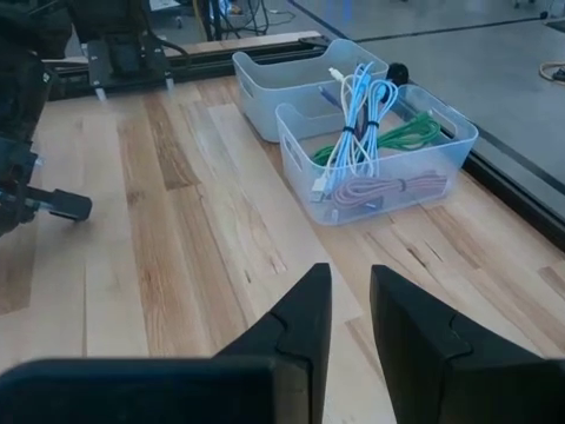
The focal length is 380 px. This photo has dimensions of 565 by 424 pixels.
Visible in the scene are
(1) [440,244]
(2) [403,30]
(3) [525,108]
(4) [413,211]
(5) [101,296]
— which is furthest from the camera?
(2) [403,30]

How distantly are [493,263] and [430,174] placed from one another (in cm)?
11.0

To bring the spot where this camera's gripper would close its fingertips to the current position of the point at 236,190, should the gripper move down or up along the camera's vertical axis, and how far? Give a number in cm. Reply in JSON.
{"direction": "up", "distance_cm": 4.4}

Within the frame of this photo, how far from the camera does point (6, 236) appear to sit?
1.327 feet

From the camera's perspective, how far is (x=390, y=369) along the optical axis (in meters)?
0.09

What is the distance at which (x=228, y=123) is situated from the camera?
0.57 meters

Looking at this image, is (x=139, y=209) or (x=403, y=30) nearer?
(x=139, y=209)

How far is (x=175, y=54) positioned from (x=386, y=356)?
729 mm

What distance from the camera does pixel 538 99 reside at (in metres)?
2.54

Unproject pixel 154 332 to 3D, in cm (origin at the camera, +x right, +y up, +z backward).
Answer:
(-10.3, -9.8, -32.0)

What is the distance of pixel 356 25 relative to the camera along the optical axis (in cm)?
366.1

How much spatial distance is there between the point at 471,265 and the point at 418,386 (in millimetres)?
332

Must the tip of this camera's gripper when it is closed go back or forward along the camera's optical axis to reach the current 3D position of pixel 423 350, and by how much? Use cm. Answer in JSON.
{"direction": "back", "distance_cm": 4.2}

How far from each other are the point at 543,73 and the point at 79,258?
3533 millimetres

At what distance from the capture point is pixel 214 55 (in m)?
0.71

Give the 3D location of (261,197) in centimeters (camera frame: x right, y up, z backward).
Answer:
(-2.2, 1.7, -44.2)

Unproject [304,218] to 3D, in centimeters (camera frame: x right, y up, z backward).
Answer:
(2.4, -0.7, -41.4)

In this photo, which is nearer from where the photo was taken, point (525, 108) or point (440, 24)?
point (525, 108)

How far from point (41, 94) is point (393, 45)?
3461mm

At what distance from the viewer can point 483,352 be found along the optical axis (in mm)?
57

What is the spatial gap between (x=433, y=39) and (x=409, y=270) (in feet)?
12.19

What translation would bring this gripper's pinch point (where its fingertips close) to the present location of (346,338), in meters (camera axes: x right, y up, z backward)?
(0.033, -0.085, -0.201)

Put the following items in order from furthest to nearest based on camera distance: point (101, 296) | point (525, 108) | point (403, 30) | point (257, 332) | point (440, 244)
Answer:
1. point (403, 30)
2. point (525, 108)
3. point (440, 244)
4. point (101, 296)
5. point (257, 332)

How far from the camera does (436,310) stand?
0.07 metres

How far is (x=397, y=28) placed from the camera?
11.871 ft

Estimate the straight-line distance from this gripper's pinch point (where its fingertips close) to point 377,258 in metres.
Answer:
0.27
